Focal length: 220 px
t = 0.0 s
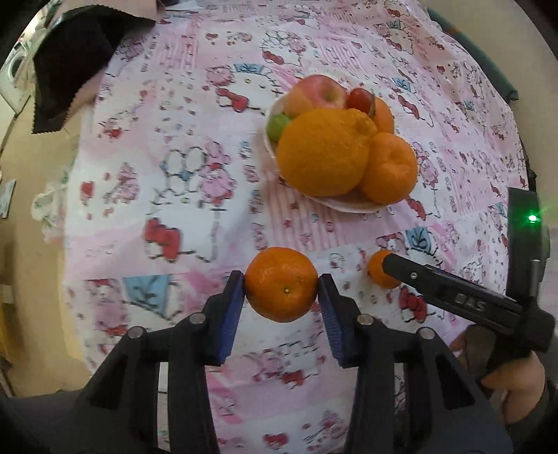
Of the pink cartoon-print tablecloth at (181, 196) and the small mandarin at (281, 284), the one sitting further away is the pink cartoon-print tablecloth.
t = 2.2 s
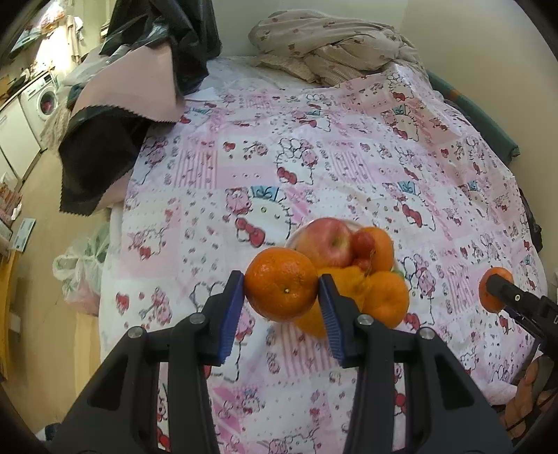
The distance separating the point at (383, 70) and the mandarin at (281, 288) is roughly 36 inches.
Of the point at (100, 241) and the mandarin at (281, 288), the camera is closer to the mandarin at (281, 288).
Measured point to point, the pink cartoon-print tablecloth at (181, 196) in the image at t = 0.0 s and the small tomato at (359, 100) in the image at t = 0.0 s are 9 inches apart.
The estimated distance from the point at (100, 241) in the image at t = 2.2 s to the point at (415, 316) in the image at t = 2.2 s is 33 inches.
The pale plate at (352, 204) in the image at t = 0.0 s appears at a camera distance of 9 inches.
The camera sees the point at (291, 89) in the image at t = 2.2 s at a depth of 28 inches.
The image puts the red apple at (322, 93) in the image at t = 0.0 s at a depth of 8 inches.
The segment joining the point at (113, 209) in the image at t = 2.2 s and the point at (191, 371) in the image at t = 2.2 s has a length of 15 inches.
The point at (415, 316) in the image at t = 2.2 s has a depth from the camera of 11 inches.
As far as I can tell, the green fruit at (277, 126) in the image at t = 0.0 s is 9 inches from the camera.
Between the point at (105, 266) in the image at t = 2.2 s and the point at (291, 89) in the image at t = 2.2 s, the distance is 32 inches.
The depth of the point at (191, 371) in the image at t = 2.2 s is 2 inches.
